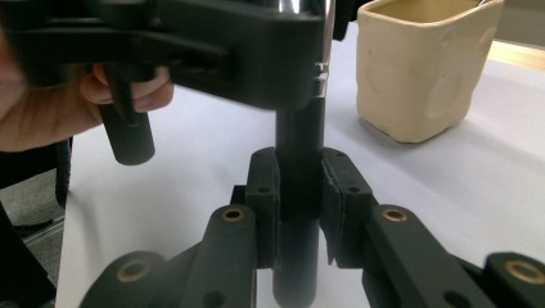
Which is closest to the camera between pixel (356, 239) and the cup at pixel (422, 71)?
pixel (356, 239)

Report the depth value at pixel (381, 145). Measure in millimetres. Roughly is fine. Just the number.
261

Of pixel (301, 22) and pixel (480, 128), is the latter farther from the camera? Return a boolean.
true

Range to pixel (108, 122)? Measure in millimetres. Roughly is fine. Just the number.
190

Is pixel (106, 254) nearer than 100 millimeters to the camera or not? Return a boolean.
false

